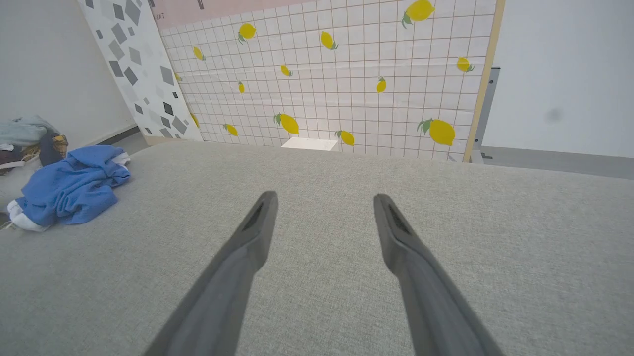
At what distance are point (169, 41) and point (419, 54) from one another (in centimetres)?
101.5

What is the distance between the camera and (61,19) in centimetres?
135.9

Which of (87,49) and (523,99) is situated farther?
(87,49)

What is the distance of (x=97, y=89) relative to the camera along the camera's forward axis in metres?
1.590

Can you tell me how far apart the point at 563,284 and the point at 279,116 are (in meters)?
0.973

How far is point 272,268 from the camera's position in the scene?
239mm

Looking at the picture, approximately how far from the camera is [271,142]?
113.0cm

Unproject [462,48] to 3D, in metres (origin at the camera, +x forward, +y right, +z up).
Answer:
(0.662, 0.397, 0.353)

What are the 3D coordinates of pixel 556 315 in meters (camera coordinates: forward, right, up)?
(0.173, 0.178, -0.104)

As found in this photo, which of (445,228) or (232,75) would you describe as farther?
(232,75)

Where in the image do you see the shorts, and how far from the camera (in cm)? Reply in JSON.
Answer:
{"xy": [69, 190], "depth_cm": 33.8}

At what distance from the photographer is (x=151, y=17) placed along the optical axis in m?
0.998

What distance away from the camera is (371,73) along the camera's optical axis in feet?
2.606

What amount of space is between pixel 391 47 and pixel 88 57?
191.6 cm

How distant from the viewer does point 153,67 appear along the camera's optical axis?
3.781ft

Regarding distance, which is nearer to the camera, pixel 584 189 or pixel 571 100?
pixel 584 189

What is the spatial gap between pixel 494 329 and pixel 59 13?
2.306 metres

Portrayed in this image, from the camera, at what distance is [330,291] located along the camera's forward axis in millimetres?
212
